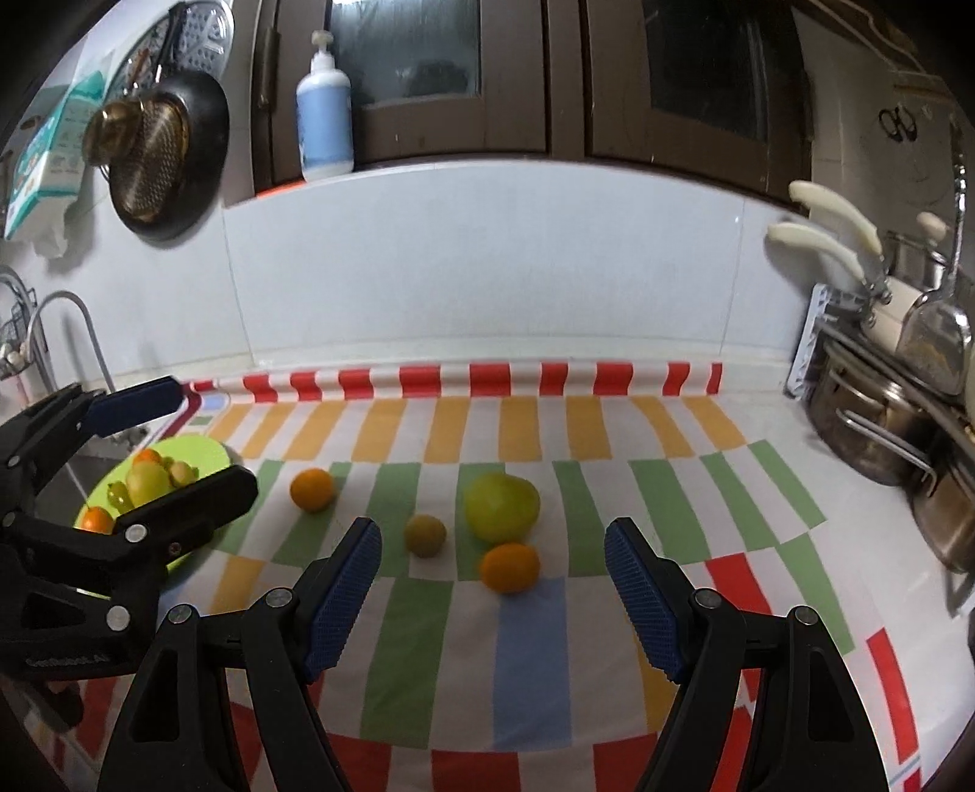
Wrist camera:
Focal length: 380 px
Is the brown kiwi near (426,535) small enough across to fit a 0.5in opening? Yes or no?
no

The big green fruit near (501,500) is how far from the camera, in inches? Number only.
9.0

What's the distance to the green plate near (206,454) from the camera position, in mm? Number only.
304

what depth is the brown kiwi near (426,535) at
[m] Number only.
0.233

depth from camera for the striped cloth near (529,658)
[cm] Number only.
17.8

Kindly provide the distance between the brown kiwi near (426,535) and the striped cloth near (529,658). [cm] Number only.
10.2

